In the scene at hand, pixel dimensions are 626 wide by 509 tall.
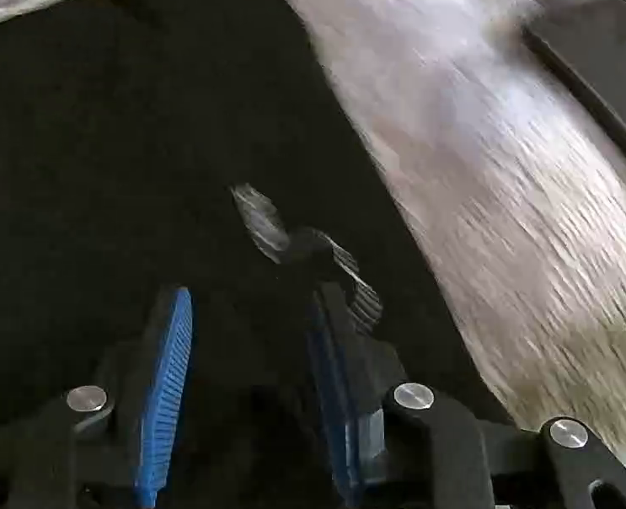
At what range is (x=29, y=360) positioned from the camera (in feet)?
0.560

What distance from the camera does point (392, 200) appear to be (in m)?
0.199

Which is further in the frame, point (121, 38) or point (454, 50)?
point (121, 38)

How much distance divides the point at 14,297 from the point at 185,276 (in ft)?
0.252

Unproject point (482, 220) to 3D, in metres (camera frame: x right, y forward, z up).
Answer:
(0.063, 0.186, 0.011)

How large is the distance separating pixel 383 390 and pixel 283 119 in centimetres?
16.5

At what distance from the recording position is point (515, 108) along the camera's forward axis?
0.668ft

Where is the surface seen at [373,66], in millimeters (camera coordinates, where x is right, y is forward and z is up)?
(31, 243, 91)

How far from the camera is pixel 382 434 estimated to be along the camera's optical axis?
0.263 ft

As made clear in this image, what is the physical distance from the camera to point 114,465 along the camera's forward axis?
68 mm

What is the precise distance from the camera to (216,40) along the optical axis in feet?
0.877

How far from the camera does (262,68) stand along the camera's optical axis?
0.252 metres

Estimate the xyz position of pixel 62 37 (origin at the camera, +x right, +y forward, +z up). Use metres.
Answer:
(-0.167, 0.296, 0.142)

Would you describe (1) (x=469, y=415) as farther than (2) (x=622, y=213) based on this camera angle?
No

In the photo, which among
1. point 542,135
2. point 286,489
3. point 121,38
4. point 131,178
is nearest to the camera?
point 286,489

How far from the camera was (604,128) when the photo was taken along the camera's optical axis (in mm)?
190

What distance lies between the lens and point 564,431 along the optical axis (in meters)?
0.076

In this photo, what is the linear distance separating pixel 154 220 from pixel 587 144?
179 millimetres

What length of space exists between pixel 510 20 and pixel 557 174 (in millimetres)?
107

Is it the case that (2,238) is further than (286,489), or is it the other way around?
(2,238)

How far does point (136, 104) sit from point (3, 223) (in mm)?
91

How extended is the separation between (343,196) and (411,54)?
0.299 ft

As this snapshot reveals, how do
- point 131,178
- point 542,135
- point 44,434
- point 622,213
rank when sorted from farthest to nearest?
point 131,178 → point 542,135 → point 622,213 → point 44,434
